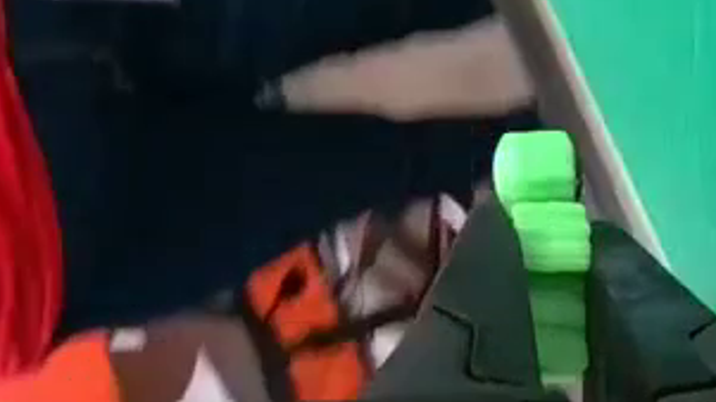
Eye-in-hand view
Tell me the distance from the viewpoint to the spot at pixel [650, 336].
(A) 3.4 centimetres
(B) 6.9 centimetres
(B) 6.9 centimetres
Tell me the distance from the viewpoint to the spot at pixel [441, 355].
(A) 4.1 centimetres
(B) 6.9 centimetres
(B) 6.9 centimetres
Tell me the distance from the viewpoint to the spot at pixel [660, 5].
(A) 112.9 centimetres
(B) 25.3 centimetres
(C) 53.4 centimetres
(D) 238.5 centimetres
(B) 25.3 centimetres
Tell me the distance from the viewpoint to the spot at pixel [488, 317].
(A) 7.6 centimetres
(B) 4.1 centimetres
(A) 7.6 centimetres
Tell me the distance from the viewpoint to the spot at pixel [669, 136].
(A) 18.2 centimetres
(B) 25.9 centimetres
(B) 25.9 centimetres
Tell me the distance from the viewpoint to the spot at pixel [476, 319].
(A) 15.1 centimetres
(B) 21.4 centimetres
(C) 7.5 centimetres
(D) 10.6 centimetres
(C) 7.5 centimetres
